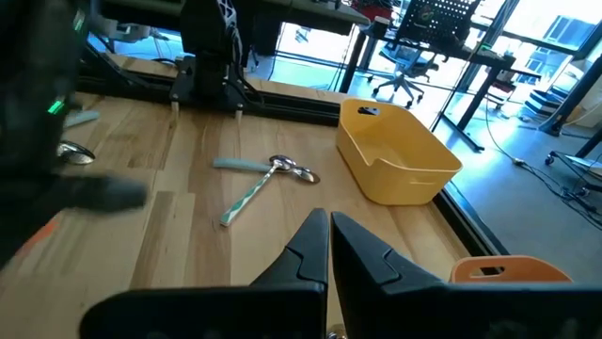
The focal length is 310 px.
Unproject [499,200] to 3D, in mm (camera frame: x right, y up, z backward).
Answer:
(1444, -229, -2262)

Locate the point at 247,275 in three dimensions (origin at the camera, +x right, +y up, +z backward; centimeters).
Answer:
(-5.9, -10.7, -30.7)

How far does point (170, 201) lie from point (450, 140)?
3.011 m

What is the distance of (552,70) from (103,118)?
17.238 ft

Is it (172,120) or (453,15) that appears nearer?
(172,120)

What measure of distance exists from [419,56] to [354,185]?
3053mm

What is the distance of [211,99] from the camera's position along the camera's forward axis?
0.535m

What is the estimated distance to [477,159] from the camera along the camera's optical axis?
2.740 metres

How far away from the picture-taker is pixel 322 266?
0.213 feet

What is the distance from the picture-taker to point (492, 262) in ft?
0.985

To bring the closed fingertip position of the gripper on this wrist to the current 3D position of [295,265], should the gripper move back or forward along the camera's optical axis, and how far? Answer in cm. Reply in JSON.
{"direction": "back", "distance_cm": 4.4}

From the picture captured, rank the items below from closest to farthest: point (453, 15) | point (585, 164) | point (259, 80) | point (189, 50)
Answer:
point (189, 50) < point (259, 80) < point (453, 15) < point (585, 164)

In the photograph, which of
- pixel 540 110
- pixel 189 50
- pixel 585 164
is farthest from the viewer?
pixel 540 110

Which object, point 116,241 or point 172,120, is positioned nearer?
point 116,241

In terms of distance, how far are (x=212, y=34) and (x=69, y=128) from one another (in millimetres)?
240

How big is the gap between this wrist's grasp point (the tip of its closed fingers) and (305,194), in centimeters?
32.2

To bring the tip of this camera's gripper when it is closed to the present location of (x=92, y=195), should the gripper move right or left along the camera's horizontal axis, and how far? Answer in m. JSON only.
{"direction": "left", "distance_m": 0.137}

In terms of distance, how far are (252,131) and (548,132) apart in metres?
4.565

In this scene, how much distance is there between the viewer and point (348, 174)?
496 millimetres

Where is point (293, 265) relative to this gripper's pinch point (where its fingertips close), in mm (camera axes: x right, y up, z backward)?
(-13, -2, 44)

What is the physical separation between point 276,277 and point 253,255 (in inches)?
11.06

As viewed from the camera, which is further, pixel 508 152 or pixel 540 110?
pixel 540 110

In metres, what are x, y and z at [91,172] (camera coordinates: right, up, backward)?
(-0.257, -0.004, -0.360)

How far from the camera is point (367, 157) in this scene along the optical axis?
0.546 metres

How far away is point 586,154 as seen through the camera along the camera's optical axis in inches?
117.37

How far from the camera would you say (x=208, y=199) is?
1.233 ft

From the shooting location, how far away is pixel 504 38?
369.1cm
